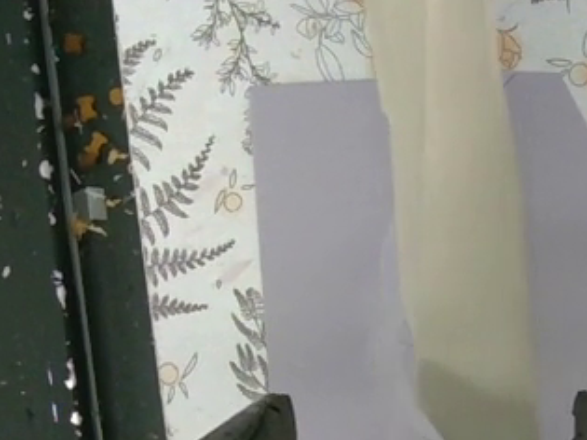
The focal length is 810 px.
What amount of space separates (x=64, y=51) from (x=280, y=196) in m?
0.110

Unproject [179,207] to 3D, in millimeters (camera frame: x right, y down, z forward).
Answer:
(-44, -4, 339)

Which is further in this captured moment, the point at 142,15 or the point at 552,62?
the point at 142,15

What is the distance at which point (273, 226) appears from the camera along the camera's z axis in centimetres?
33.3

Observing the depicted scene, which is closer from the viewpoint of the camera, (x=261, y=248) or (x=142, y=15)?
(x=261, y=248)

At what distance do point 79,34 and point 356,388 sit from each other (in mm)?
187

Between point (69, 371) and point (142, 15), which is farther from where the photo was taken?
point (142, 15)

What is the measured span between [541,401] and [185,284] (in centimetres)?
15.0

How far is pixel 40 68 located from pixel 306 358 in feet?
0.527

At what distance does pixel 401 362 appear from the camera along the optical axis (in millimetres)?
317

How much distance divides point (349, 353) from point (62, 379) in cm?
11.3

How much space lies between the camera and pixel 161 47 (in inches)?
13.84

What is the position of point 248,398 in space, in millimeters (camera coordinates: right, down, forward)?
(-17, 71, 323)

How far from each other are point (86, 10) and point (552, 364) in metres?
0.241

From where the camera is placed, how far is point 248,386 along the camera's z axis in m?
0.324

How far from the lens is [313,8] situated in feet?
1.137

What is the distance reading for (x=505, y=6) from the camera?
1.107 feet

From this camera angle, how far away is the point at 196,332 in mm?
330

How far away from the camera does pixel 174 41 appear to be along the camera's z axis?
1.152 feet

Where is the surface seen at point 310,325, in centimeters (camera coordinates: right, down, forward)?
(0.7, 4.2, 32.5)

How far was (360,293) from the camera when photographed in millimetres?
324
